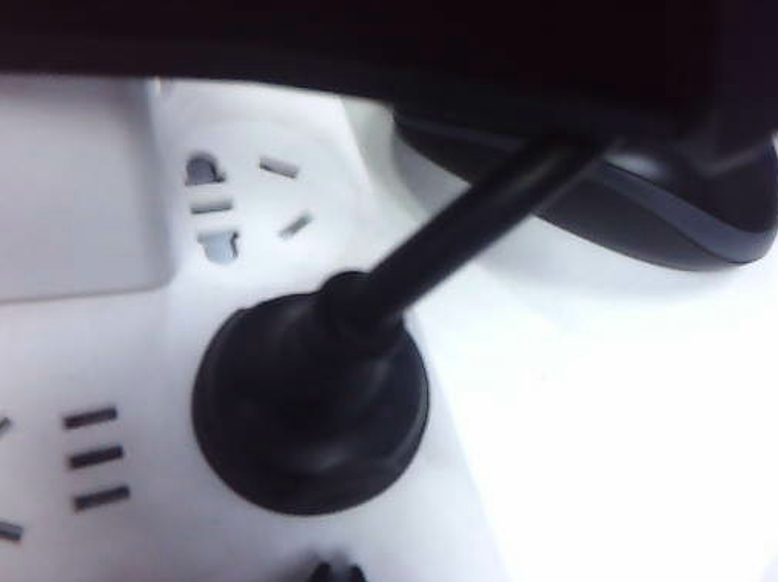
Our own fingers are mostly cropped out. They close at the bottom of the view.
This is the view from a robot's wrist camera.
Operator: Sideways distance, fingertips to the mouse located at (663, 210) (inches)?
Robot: right 2.7 inches
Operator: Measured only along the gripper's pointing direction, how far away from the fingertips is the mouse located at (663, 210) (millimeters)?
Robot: about 89 millimeters
